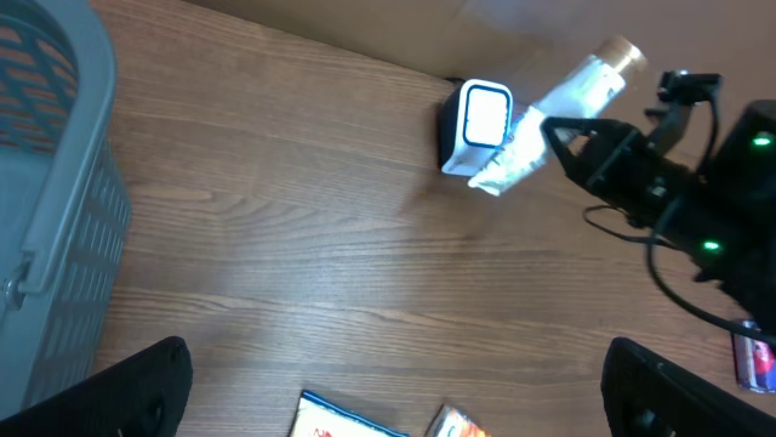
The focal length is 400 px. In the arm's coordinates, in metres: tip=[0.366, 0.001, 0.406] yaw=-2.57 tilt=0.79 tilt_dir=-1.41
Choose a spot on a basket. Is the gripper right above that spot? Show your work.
Basket: pixel (63, 189)
Where the gripper would land: (258, 326)
Offset right in the picture: about -0.122 m
Offset up in the picture: about 0.073 m
Picture right, in the arm's axes = (cos(yaw), sin(yaw)) = (cos(-2.57), sin(-2.57)) = (-0.841, -0.541)
Picture up, in the arm's axes = (-sin(yaw), cos(yaw)) = (0.541, -0.841)
Move = offset right * picture right + offset up * picture up = -0.122 * (-0.841, -0.541) + 0.073 * (0.541, -0.841) = (0.142, 0.005) m
Target = tip + move = (0.366, 0.001) + (0.142, 0.005) = (0.508, 0.006) m
Length of the move = sqrt(0.142^2 + 0.005^2) = 0.142 m
Lined up (within 0.02 m)? 0.142 >= 0.02, so no
